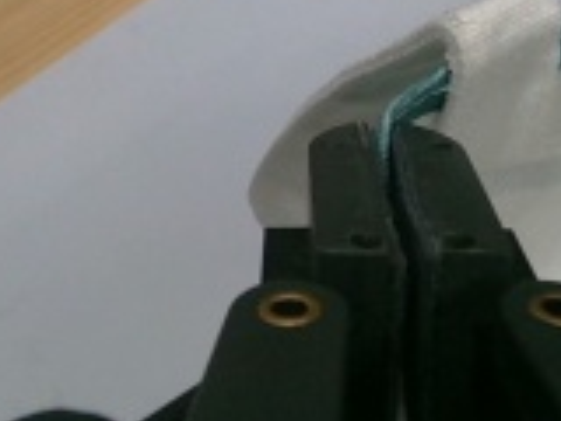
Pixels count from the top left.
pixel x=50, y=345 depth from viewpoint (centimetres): 30.6
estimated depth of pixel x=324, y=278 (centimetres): 8.2
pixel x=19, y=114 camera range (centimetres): 35.7
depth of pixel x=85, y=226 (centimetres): 32.8
